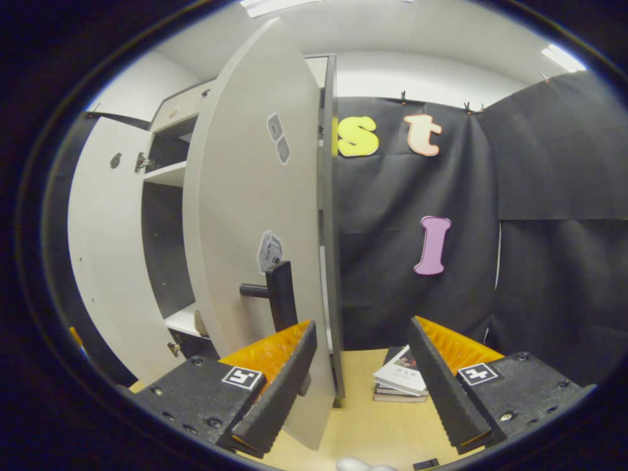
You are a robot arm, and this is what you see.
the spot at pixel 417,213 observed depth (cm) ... 81.4
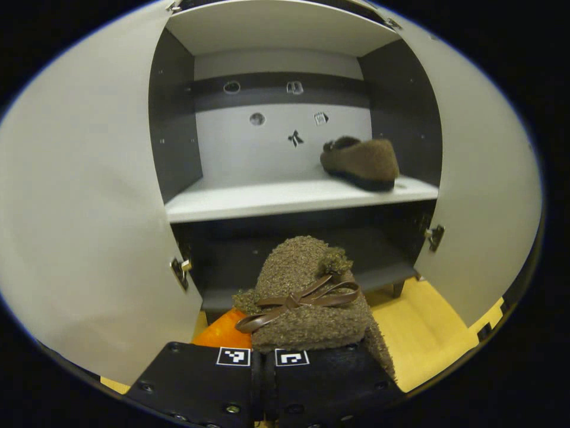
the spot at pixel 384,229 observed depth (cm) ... 45.1
